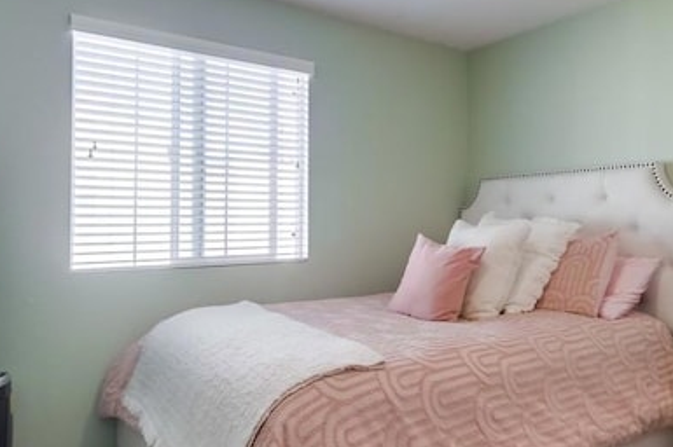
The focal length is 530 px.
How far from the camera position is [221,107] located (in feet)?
9.62

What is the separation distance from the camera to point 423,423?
1565mm

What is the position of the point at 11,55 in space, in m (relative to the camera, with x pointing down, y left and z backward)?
(-0.74, 1.39, -2.47)

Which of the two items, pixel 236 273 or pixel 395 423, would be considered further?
pixel 236 273

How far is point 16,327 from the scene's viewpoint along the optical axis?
2.49 meters

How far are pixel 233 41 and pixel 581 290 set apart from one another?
87.3 inches

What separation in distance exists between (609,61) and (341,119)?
1606mm

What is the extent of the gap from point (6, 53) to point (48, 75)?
170mm

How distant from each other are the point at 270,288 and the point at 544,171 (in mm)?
1829

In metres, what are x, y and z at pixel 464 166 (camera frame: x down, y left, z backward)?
(-0.42, -0.96, -3.85)

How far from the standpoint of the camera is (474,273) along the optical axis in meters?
2.47

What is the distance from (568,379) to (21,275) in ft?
7.59

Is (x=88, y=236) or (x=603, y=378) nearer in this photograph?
(x=603, y=378)

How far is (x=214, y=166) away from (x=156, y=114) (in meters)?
0.38

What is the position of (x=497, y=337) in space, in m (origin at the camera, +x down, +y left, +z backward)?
(0.42, -0.60, -1.93)

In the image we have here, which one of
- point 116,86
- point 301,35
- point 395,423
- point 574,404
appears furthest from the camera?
point 301,35

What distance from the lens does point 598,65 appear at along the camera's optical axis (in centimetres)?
293

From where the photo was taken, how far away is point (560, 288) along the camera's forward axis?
253 cm

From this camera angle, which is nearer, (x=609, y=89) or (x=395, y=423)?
(x=395, y=423)

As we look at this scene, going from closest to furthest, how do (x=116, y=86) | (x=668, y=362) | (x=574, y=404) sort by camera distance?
(x=574, y=404), (x=668, y=362), (x=116, y=86)

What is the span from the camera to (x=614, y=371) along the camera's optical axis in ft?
6.76

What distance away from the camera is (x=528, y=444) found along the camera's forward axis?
1.72 metres

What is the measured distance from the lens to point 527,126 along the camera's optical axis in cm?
338
